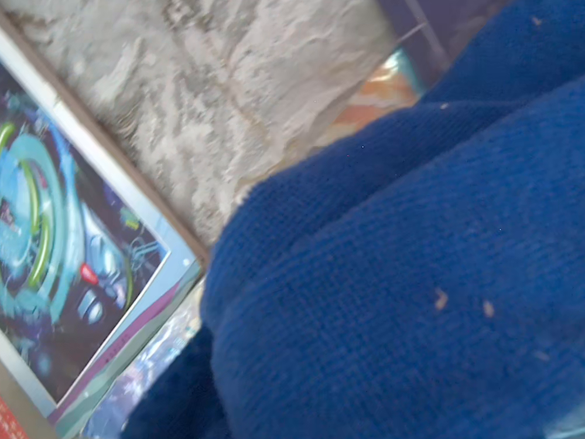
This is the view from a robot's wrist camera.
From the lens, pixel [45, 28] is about 0.240 m away.
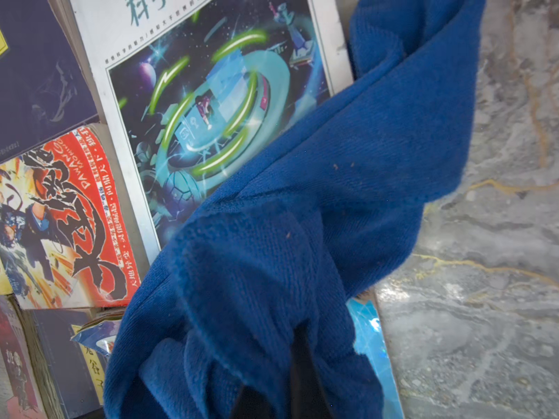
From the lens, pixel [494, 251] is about 0.127 m away.
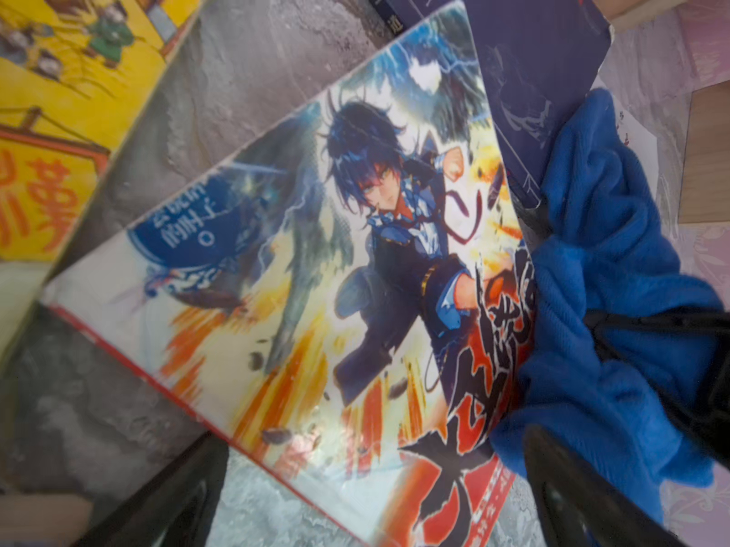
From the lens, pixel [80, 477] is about 0.083 m away.
